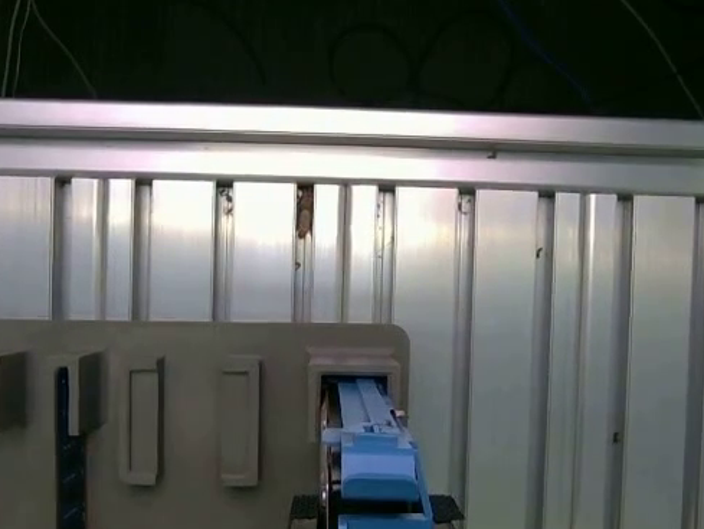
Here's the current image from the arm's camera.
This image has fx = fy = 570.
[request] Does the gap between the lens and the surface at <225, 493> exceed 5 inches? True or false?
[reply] true
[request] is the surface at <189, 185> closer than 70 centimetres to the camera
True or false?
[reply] true
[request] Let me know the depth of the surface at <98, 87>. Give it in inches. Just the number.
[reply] 44.5
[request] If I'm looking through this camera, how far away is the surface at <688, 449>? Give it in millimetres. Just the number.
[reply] 292
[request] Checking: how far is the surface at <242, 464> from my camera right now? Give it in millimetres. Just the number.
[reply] 261
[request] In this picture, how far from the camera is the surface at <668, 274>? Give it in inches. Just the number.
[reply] 11.6
